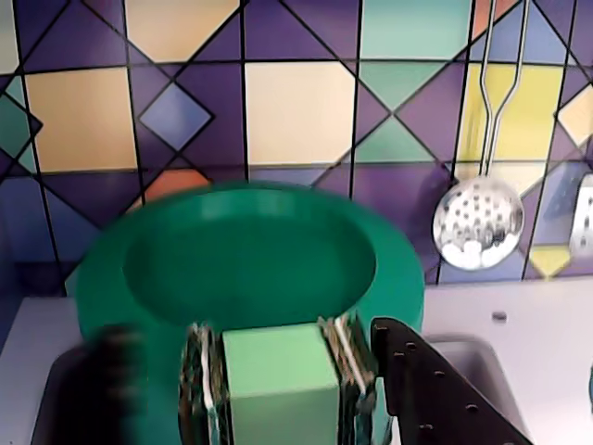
Question: how far away is pixel x=484, y=332 from the camera in this shot
(in cm) Roughly is fine. Number only.
Answer: 36

Question: Depth to pixel x=270, y=104, please. (in cm) Roughly is fine. Number only.
Answer: 32

Question: How far away does pixel x=474, y=207 sit from the point where this was shot, in cm? Roughly is fine. Number only.
Answer: 34

Question: Can you tell how far pixel x=69, y=171 is from the camera, in cm? Roughly is fine. Number only.
Answer: 33

Question: How far is pixel x=101, y=92 from where the picture was taken, in cm? Roughly is fine. Number only.
Answer: 31

Question: What's the distance from my viewpoint to pixel x=129, y=101, in cm? Roughly is fine. Number only.
Answer: 31

Question: Please tell me the depth of pixel x=449, y=48 as seen from the camera. (in cm) Roughly is fine. Number only.
Answer: 32

